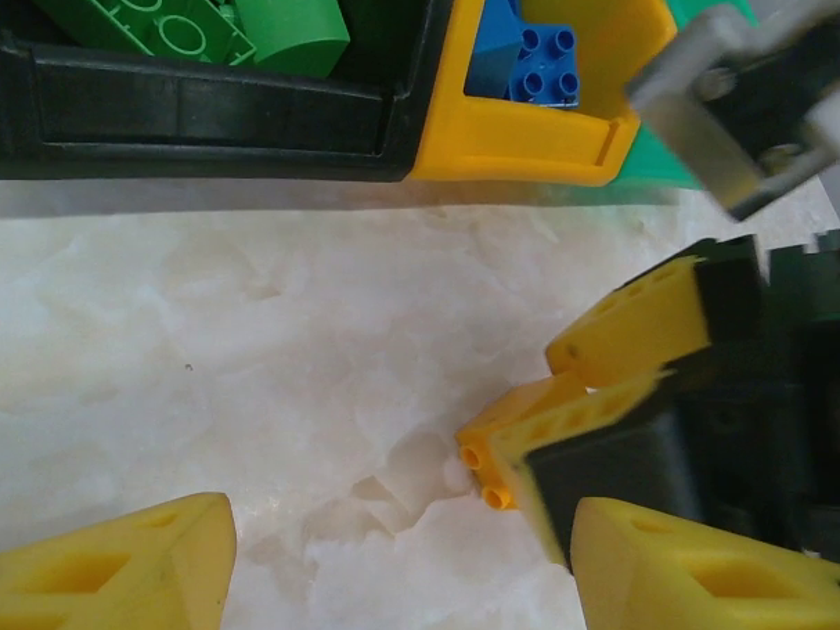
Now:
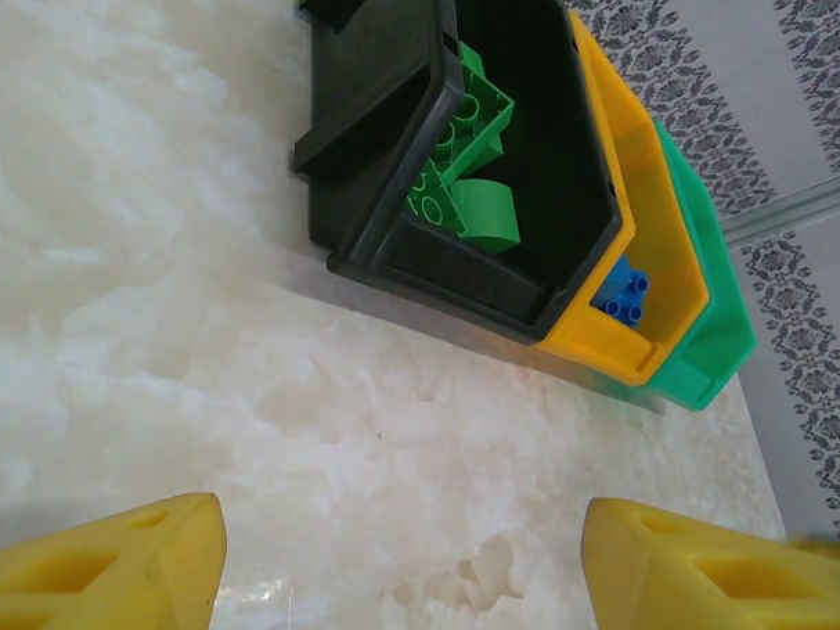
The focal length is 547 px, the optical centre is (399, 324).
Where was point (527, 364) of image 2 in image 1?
[442, 201]
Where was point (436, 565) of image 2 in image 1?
[316, 499]
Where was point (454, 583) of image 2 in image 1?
[350, 511]
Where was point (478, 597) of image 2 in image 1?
[393, 515]
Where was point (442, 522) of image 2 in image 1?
[317, 444]
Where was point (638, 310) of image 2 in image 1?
[572, 78]
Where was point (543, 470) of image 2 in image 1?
[483, 328]
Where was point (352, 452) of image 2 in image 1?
[141, 402]
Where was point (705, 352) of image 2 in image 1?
hidden
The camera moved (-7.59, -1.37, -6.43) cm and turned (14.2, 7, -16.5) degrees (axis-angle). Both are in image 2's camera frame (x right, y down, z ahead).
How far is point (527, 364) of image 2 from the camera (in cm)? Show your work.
Same point in image 1: (442, 201)
Lens distortion: small
Corrected for the turn = (442, 201) rotated by (-14.2, -7, 16.5) degrees = (389, 344)
Disparity in x = 389 - 527 = -138 px
Pixels from centre = 389 - 399 = -10 px
Depth = (focal length * move right - pixels from centre * move ahead) / disparity = (547 * (-7.59) - (-10) * (-6.43)) / (-138) = (-4151.73 - 64.3) / (-138) = -4216.03 / (-138) = 30.6 cm
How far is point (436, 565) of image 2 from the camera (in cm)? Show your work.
Same point in image 1: (316, 499)
Lens distortion: small
Corrected for the turn = (316, 499) rotated by (-14.2, -7, 16.5) degrees = (157, 625)
Disparity in x = 157 - 436 = -279 px
Pixels from centre = 157 - 399 = -242 px
Depth = (focal length * move right - pixels from centre * move ahead) / disparity = (547 * (-7.59) - (-242) * (-6.43)) / (-279) = (-4151.73 - 1556.06) / (-279) = -5707.79 / (-279) = 20.5 cm
